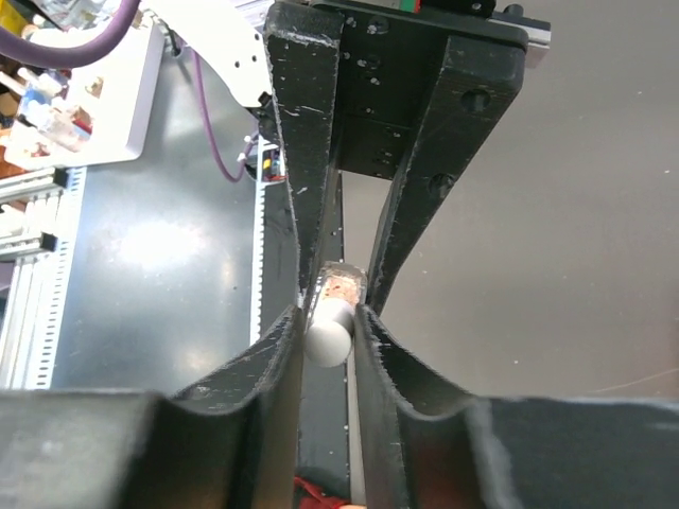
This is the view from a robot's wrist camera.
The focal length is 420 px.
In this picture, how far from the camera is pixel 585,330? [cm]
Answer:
43.9cm
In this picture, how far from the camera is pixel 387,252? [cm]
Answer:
15.5cm
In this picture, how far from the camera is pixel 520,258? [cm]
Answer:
47.9cm
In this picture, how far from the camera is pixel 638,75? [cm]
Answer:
49.5cm
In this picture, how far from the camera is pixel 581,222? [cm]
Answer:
47.0cm
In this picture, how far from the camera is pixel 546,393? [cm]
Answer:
43.3cm
